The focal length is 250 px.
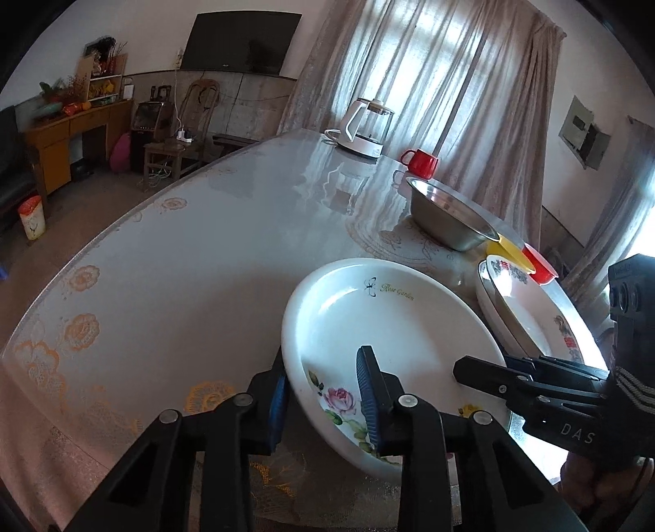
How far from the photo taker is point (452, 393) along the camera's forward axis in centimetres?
13.6

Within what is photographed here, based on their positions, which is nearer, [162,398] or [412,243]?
[162,398]

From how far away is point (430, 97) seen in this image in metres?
1.327

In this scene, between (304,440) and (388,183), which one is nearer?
(304,440)

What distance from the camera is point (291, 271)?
18.5cm

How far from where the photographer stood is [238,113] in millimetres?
1631

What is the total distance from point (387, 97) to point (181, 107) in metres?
1.711

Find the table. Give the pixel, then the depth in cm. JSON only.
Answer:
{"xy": [184, 254], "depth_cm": 16.1}

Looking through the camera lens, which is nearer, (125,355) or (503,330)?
(125,355)

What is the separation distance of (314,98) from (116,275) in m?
1.946

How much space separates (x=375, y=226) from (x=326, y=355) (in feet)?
0.658

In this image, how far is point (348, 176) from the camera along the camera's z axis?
0.420 meters

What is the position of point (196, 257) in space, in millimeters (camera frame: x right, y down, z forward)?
(-92, -21, 163)

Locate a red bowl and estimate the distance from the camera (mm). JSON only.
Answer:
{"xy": [540, 266], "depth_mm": 371}

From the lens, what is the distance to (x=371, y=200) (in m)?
0.360

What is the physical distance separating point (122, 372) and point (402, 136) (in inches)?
78.46

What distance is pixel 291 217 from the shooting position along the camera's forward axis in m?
0.245

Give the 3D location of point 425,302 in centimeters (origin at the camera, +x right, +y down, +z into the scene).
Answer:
(7.5, 1.2, 17.9)

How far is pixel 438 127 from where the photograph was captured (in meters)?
1.466
